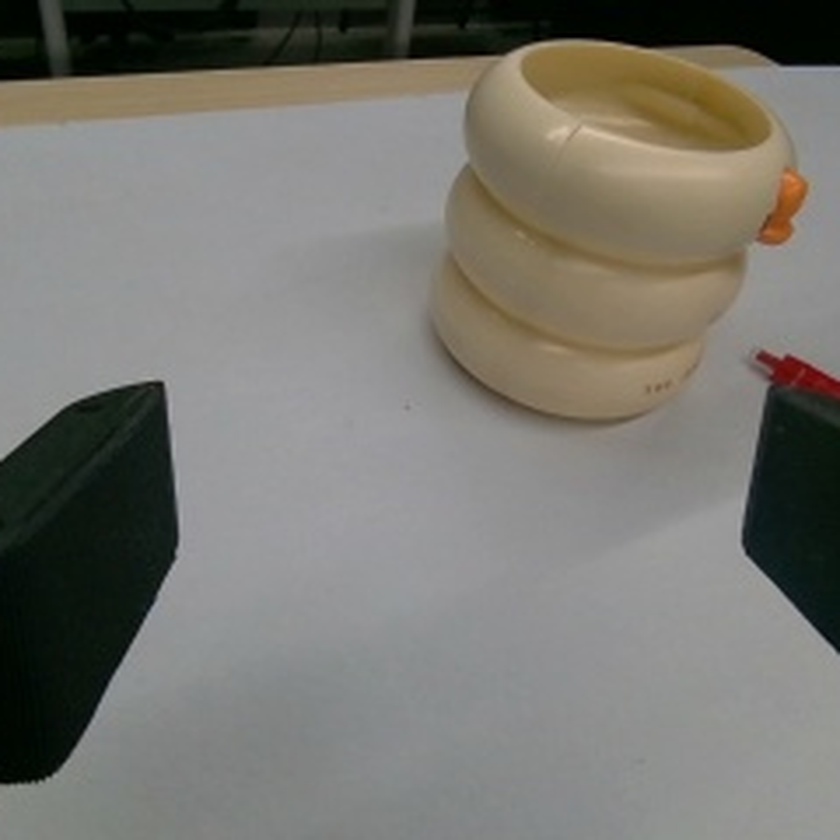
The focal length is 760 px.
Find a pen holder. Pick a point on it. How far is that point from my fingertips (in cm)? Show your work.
Where the fingertips would meet: pixel (479, 471), depth ≈ 11.4 cm
Pen holder: pixel (628, 180), depth ≈ 20.3 cm
Ahead = object depth - fingertip depth = 20.3 - 11.4 = 8.9 cm
Right of the fingertips ≈ 4.8 cm
Down from the fingertips ≈ -7.2 cm
Straight-line distance = sqrt(ahead^2 + right^2 + down^2) = sqrt(8.9^2 + 4.8^2 + (-7.2)^2) = 12.4 cm
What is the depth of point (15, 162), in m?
0.33
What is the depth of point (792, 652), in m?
0.21
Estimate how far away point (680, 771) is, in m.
0.18
